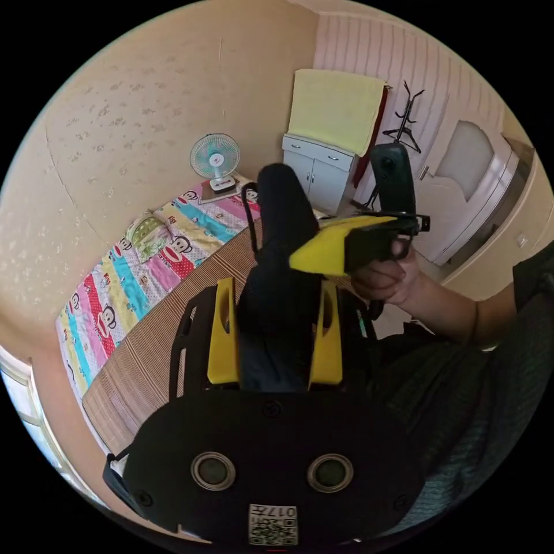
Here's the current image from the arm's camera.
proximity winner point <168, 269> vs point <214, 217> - Point <168, 269>
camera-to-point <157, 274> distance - 94 centimeters
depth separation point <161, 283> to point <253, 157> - 84 centimeters
